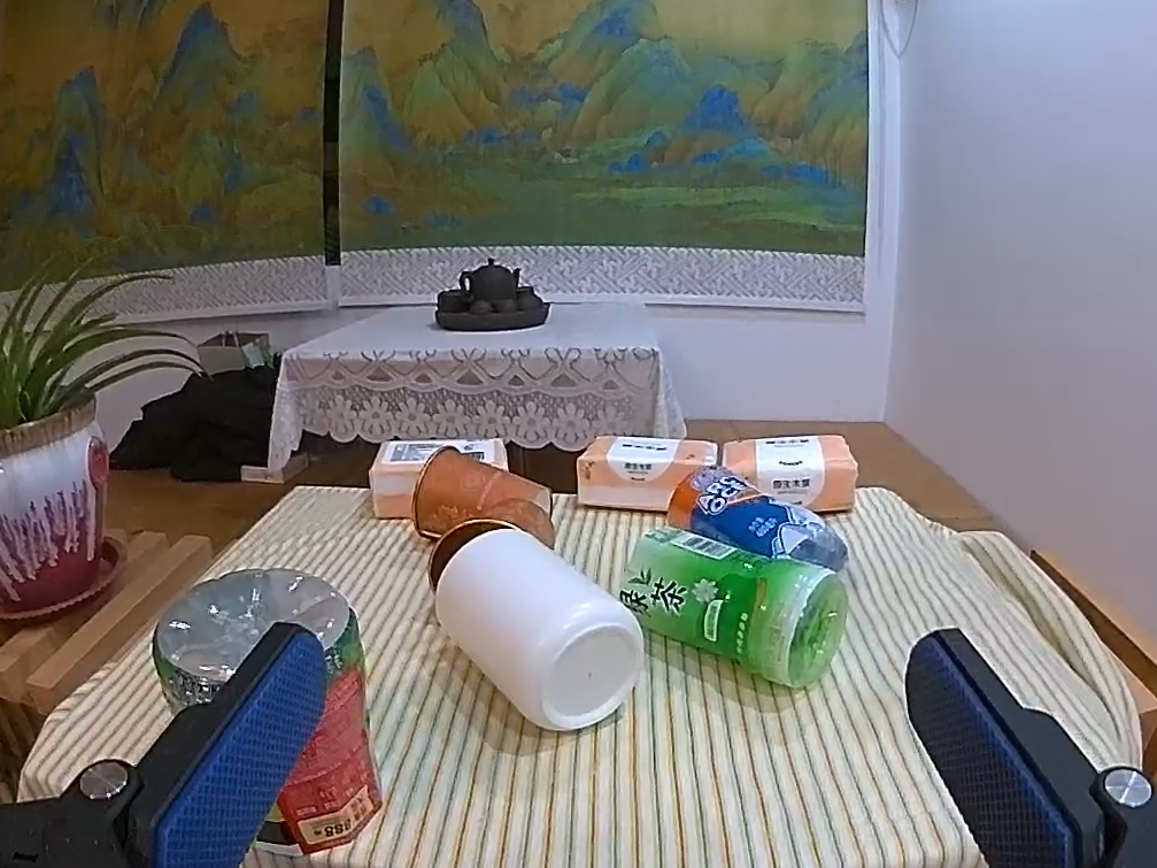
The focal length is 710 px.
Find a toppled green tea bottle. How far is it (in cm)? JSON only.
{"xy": [738, 603], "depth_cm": 36.1}
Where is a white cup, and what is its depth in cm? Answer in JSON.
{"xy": [537, 625], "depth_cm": 31.2}
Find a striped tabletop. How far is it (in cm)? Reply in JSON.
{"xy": [726, 781], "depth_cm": 29.7}
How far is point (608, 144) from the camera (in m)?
1.81
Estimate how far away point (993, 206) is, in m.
1.34
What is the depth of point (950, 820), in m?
0.26
